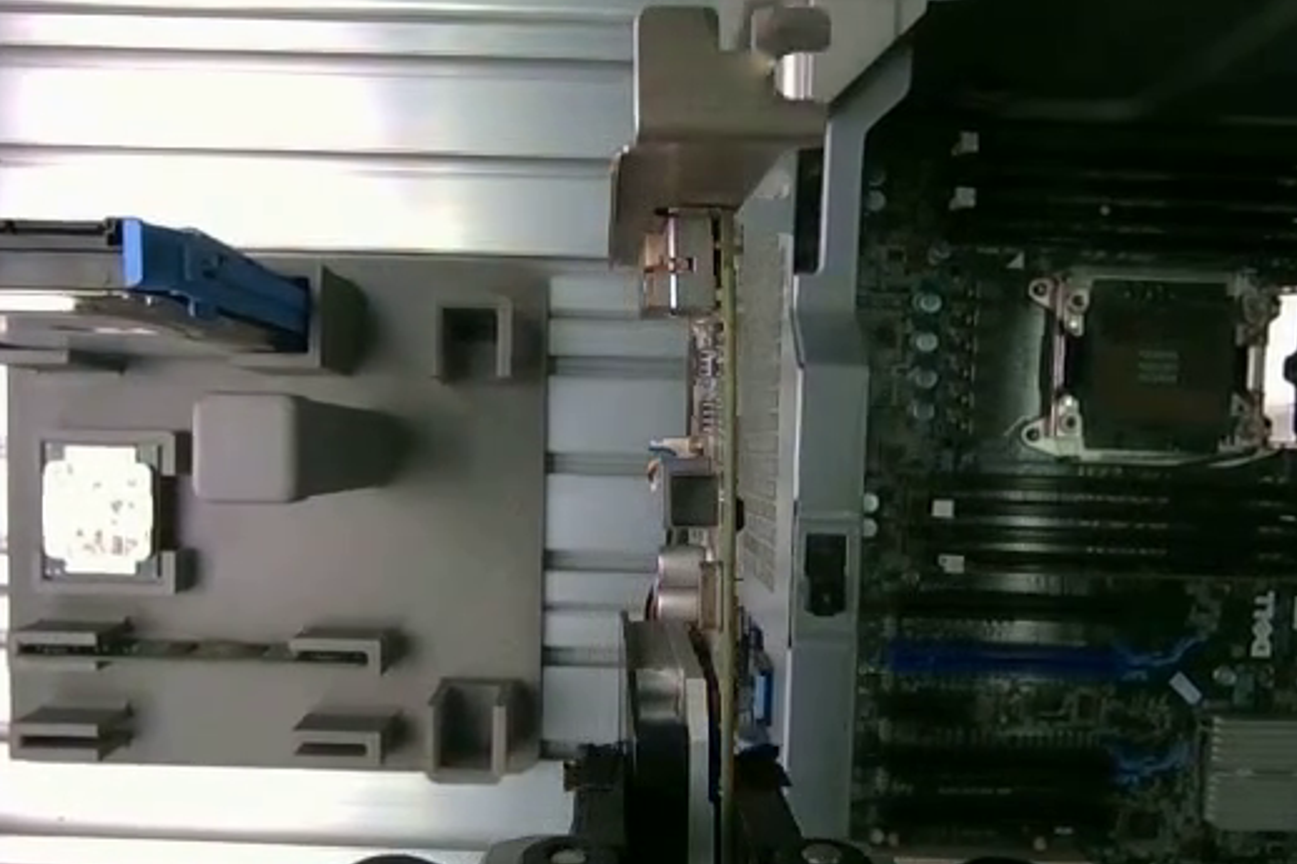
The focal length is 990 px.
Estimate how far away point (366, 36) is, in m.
0.396
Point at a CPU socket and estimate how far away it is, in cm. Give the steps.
Position in the image: (1150, 351)
Edge pixels: (1042, 364), (1262, 369)
Size in the image = √((1262 - 1042)² + (369 - 364)²) = 220 px
Actual size ≈ 8.5 cm
Distance = focal length · actual size / size in the image = 990 · 8.5 / 220 = 38.2 cm
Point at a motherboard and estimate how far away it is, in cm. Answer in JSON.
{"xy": [1143, 614], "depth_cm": 38.5}
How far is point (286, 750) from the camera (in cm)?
40.4
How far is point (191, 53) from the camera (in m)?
0.398
